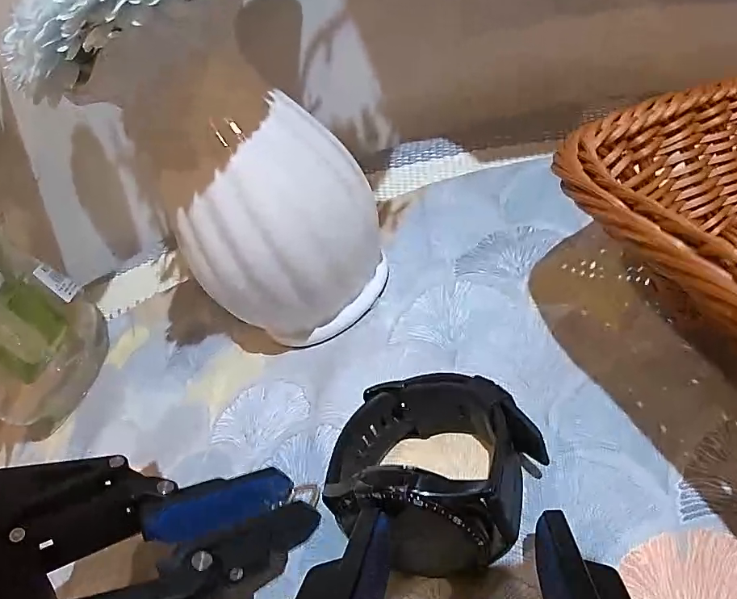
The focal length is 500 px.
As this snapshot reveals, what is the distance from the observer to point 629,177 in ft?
0.520

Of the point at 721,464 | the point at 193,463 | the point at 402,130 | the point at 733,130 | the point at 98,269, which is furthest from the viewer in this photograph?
the point at 98,269

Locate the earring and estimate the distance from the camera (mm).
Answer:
(307, 492), 180 mm

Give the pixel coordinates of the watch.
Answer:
[437, 476]

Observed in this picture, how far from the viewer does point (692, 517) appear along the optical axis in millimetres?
108

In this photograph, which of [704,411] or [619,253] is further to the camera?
[619,253]

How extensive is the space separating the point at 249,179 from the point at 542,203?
5.70 inches

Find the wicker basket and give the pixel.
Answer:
(676, 182)

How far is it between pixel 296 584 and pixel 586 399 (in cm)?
12.2

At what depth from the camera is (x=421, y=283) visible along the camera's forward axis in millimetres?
241

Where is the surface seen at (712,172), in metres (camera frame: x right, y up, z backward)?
(0.136, 0.060, -0.165)

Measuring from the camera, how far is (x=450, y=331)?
20.8 cm

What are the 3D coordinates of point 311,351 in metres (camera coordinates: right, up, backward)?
(-0.028, -0.025, -0.243)

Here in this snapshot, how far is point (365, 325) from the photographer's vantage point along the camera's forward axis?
0.785 feet

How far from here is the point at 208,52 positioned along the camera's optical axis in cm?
17.0

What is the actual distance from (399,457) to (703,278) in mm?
119

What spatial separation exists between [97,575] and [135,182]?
29.1 cm

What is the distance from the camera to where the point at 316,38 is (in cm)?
29.4

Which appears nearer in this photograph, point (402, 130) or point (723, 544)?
point (723, 544)

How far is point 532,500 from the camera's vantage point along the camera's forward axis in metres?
0.137
